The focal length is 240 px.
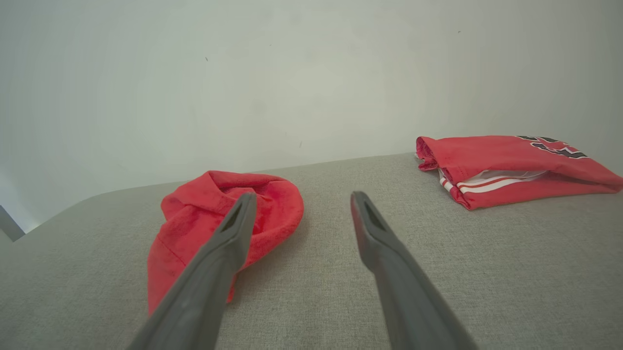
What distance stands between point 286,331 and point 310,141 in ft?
1.668

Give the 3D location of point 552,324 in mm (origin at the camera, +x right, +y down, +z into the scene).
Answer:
(173, 95, 160)

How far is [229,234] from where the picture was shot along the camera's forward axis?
84mm

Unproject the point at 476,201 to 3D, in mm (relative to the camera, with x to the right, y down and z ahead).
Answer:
(186, 10, 267)

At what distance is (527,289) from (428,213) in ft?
0.372

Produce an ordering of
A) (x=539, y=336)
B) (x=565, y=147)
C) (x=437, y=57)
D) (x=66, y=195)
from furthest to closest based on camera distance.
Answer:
(x=66, y=195) > (x=437, y=57) > (x=565, y=147) > (x=539, y=336)

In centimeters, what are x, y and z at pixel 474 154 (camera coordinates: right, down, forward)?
(21.9, -5.3, 31.7)

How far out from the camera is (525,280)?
0.625 ft

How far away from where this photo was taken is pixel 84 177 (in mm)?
767

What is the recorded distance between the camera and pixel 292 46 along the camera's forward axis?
534 mm

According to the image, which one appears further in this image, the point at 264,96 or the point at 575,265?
the point at 264,96

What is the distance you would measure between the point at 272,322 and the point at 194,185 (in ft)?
0.456

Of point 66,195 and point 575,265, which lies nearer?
point 575,265

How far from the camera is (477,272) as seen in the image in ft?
0.670

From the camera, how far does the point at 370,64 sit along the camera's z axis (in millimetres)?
535

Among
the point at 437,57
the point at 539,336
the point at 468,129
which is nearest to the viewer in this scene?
the point at 539,336

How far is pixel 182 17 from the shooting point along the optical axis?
20.84 inches

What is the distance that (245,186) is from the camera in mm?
263

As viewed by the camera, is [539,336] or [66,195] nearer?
[539,336]

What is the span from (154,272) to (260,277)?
0.092m

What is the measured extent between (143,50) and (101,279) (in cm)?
57.3

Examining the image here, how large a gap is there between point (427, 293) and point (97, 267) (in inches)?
15.35

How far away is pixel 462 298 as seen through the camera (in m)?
0.188
